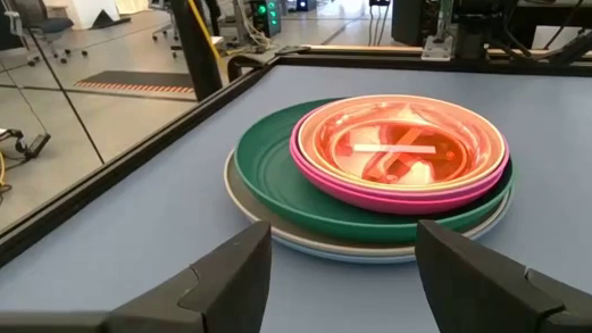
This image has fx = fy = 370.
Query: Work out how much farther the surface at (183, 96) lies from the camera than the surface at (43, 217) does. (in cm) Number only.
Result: 300.0
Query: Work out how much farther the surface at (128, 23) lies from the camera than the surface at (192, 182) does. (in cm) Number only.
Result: 552.2
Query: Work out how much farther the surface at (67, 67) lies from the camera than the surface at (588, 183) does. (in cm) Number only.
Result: 422.9
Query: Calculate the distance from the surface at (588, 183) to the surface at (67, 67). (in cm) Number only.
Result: 535.0
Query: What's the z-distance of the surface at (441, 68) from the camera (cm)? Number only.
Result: 66.9
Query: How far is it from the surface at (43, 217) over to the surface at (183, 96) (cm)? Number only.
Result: 317.0
